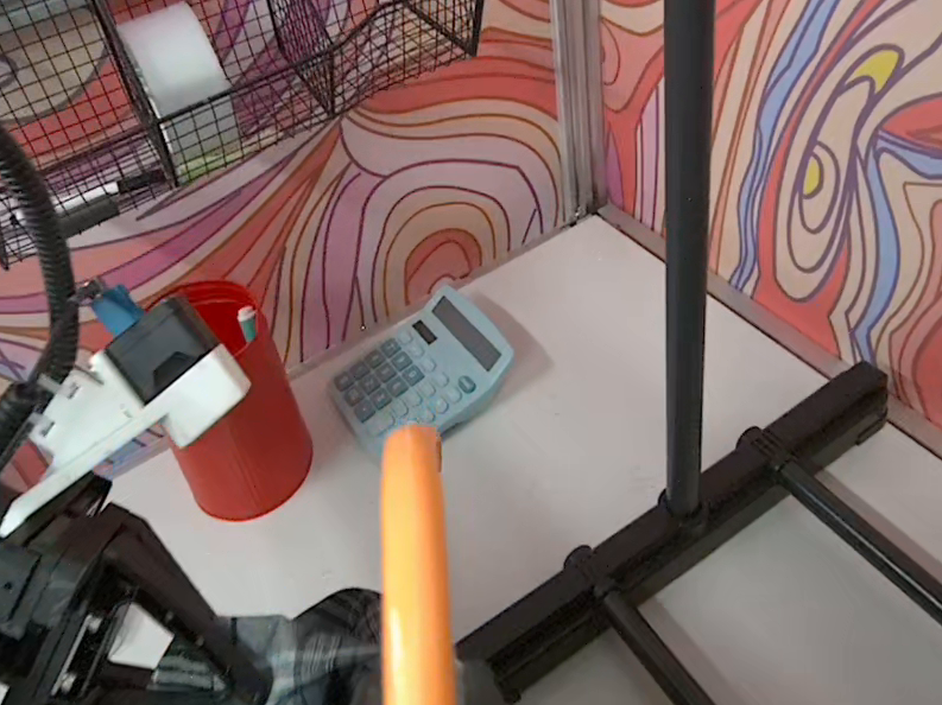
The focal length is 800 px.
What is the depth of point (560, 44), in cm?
81.7
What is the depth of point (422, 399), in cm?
68.6
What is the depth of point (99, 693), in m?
0.294
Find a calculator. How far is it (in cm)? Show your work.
Location: (430, 372)
Edges: (357, 436), (490, 322)
Span in pixels = √((490 - 357)² + (436 - 322)²) = 175 px
Real span ≈ 14.9 cm
Distance from the camera = focal length × real span / span in pixels = 800 × 14.9 / 175 = 68.1 cm
